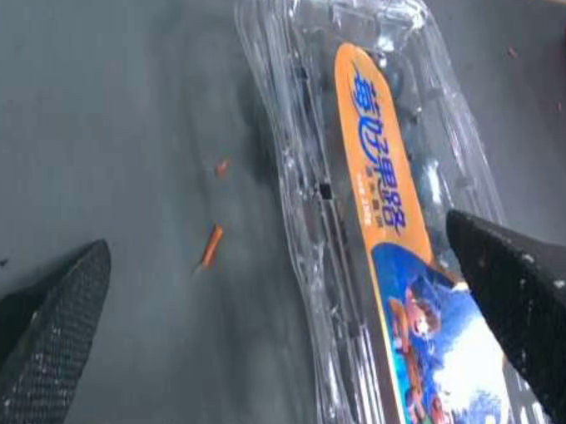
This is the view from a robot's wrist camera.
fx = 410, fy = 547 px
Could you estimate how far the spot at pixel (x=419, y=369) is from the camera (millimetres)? 144 mm or so.
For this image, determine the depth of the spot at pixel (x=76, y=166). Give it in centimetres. It's 12.9 cm away.
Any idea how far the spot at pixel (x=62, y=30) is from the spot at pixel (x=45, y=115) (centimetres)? My estimate is 2.9 cm.
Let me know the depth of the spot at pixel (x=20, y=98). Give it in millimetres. The spot at pixel (x=20, y=98) sits about 126 mm away.
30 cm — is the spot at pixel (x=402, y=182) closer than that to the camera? Yes.
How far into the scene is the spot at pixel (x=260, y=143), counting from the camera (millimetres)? It's about 172 mm away.
